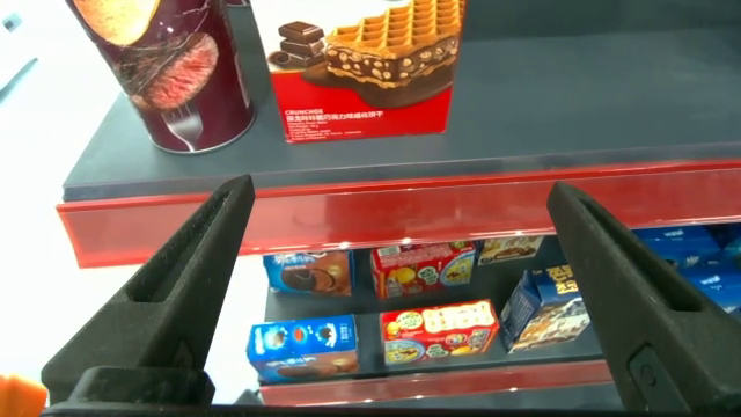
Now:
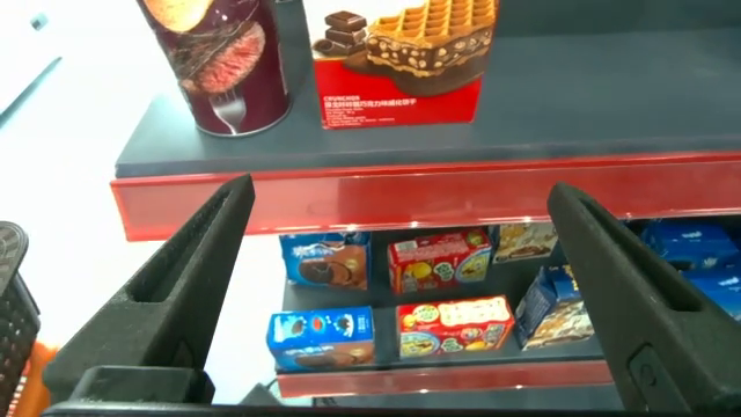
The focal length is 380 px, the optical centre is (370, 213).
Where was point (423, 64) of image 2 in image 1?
[387, 75]
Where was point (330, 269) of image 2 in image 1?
[313, 276]
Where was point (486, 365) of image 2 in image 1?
[472, 370]
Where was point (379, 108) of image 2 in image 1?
[344, 121]
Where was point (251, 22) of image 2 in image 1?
[201, 34]
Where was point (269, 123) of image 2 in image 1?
[229, 138]
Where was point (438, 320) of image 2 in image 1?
[422, 327]
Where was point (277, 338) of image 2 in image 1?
[258, 350]
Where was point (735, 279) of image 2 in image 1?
[717, 278]
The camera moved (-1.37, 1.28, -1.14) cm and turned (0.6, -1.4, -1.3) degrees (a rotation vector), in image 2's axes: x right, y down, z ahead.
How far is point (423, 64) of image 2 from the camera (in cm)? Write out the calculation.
In image 1: (387, 75)
Lens distortion: small
Without the rotation = (387, 75) rotated by (-0.6, 1.4, 1.3) degrees = (399, 80)
Disparity in x = 399 - 423 = -24 px
Pixels from centre = 399 - 370 = 29 px
Depth = (focal length * move right - pixels from centre * move ahead) / disparity = (380 * (-1.37) - 29 * (-1.14)) / (-24) = (-520.6 - (-33.06)) / (-24) = -487.54 / (-24) = 20.3 cm
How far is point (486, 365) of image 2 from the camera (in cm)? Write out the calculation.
In image 1: (472, 370)
Lens distortion: small
Without the rotation = (472, 370) rotated by (-0.6, 1.4, 1.3) degrees = (479, 378)
Disparity in y = 378 - 365 = 13 px
Pixels from centre = 378 - 213 = 165 px
Depth = (focal length * move down - pixels from centre * move ahead) / disparity = (380 * 1.28 - 165 * (-1.14)) / 13 = (486.4 - (-188.1)) / 13 = 674.5 / 13 = 51.9 cm
